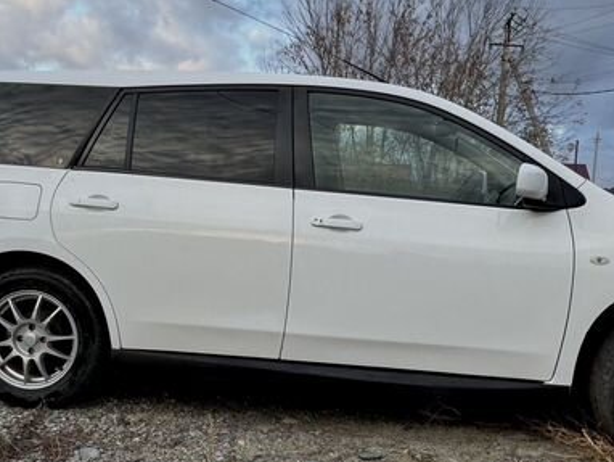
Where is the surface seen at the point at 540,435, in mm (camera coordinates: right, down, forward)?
(1186, 1033, 3445)

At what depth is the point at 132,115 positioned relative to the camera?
12.2 ft

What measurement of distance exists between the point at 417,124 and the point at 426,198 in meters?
0.42

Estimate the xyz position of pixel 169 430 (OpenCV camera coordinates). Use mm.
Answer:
(-661, 965, 3395)

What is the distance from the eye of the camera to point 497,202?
3312mm

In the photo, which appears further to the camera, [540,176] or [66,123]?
[66,123]

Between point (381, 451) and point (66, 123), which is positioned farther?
point (66, 123)

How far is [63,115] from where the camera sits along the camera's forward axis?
12.4 feet

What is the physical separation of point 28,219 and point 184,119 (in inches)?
36.5

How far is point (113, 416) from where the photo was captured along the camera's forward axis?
3.57 meters

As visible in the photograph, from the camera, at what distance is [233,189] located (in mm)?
3492

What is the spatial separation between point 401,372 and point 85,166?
1905 mm

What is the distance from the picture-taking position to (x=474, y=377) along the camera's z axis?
10.8 feet

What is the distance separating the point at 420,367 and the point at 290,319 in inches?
26.3

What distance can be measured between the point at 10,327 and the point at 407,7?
16570mm

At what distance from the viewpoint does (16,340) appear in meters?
3.67

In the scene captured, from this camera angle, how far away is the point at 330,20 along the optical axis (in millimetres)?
18536

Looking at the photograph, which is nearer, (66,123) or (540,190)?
(540,190)

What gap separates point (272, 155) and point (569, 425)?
2.08 m

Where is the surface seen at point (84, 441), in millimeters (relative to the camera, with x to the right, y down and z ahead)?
(-1010, 961, 3219)

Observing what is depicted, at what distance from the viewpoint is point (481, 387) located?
10.6ft
